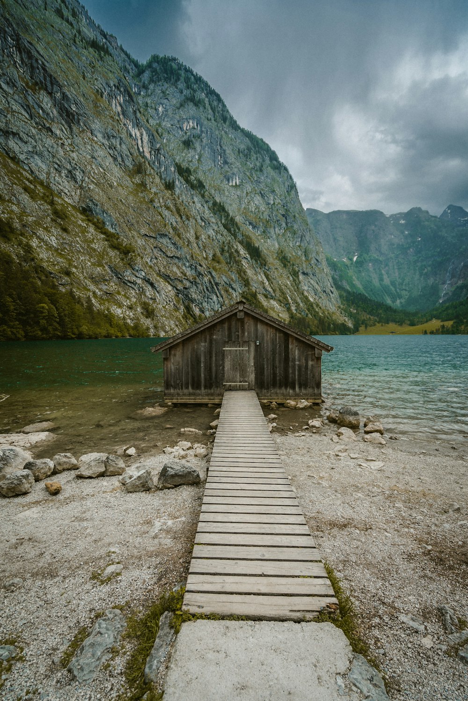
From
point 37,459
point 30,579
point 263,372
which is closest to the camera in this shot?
point 30,579

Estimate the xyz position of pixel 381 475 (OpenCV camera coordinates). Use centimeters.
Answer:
(491, 416, 990)

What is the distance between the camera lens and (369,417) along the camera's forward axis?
55.7 feet

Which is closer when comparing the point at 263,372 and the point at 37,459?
the point at 37,459

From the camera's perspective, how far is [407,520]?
7195mm

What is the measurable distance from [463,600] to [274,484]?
3.80 meters

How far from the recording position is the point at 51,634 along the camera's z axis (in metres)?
4.02

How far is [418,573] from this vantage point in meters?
5.38

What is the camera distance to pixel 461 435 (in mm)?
14883

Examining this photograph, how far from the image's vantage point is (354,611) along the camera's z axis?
14.6 feet

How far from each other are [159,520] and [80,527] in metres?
1.72

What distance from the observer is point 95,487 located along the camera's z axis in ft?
28.6

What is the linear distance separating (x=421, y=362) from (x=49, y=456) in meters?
55.1

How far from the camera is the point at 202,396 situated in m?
19.2

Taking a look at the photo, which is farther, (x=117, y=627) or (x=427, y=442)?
(x=427, y=442)

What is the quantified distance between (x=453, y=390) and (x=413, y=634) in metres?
28.1

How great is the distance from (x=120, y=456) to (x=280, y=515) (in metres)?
7.88

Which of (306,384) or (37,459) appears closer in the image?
(37,459)

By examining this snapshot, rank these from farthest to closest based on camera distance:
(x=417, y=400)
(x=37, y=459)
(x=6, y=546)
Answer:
1. (x=417, y=400)
2. (x=37, y=459)
3. (x=6, y=546)

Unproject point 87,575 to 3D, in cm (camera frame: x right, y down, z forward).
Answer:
(-254, 391, 515)

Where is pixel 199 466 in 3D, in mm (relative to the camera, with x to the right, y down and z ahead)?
(-1211, 4069, 10438)

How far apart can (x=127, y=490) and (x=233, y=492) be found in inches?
132

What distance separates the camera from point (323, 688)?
3.08 m
